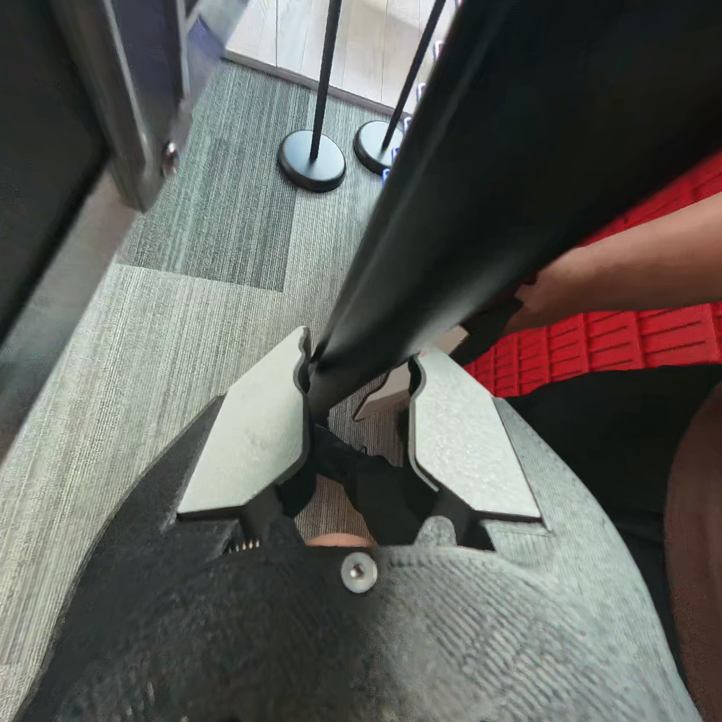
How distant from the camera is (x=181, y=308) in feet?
2.863

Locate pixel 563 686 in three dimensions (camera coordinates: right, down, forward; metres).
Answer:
(0.026, 0.042, 0.039)

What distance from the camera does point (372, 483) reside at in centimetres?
60.8

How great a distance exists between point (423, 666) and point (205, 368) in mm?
926

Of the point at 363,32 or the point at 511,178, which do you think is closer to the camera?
the point at 511,178

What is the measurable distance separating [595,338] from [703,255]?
466mm

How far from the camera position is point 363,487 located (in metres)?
0.621

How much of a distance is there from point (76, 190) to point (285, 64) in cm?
159.0

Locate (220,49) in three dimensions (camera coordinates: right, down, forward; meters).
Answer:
(-0.041, -0.091, 0.088)

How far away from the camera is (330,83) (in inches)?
47.38

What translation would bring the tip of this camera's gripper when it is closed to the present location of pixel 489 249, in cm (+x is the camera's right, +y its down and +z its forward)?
(2.1, -0.3, -10.4)

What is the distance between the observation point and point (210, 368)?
2.808 feet

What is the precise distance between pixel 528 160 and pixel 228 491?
79 mm

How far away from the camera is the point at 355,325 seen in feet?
0.278

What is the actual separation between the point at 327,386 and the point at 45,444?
954 mm

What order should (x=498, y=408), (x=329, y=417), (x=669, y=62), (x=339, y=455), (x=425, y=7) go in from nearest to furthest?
(x=669, y=62) → (x=498, y=408) → (x=339, y=455) → (x=329, y=417) → (x=425, y=7)

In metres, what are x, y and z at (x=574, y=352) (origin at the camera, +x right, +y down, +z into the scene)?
(0.453, -0.019, 0.645)

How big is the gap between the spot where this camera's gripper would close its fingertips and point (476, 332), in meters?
0.079

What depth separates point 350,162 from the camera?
116.5cm

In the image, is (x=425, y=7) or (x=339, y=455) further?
(x=425, y=7)

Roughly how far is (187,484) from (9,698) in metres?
1.069

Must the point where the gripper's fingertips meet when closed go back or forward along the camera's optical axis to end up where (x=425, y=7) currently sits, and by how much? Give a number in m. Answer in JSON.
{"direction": "forward", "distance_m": 1.322}

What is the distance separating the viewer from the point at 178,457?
7.3 cm

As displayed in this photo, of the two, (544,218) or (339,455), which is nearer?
(544,218)

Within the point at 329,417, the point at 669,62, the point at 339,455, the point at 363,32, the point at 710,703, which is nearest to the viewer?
the point at 669,62

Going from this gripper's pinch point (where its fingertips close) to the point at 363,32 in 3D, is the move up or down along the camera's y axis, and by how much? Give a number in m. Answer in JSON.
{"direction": "up", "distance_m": 1.419}

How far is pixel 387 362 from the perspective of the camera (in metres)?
0.094
